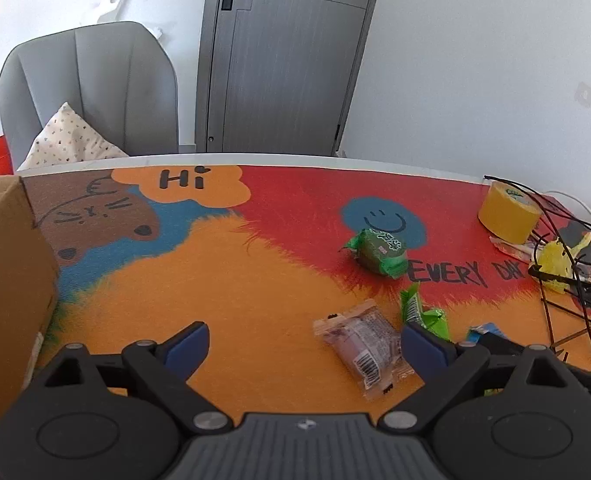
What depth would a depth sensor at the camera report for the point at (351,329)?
approx. 19.0 centimeters
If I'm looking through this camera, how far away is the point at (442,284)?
approx. 26.9 centimeters
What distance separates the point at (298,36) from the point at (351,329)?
approx. 170.9 centimeters
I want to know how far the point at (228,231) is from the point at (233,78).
approx. 156.7 centimeters
